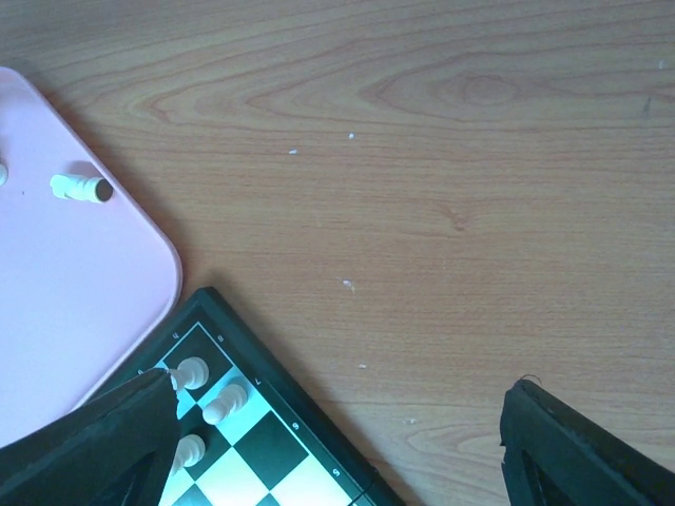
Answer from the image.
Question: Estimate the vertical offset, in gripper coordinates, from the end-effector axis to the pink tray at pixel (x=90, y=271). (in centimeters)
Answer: down: 5.5 centimetres

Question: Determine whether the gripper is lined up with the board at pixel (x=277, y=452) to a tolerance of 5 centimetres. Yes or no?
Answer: no

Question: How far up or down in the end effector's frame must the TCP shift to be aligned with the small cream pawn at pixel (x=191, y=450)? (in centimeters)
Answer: down: 12.2 centimetres

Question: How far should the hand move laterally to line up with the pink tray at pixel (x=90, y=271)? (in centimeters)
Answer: left: 16.5 centimetres

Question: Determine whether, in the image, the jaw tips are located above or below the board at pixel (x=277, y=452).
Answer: above

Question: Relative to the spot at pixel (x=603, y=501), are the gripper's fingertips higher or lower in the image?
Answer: higher

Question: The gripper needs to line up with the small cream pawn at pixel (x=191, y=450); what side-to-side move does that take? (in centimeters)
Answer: left: 8.2 centimetres

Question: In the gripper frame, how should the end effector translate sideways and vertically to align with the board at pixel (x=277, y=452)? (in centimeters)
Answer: left: 3.5 centimetres, then down: 12.3 centimetres

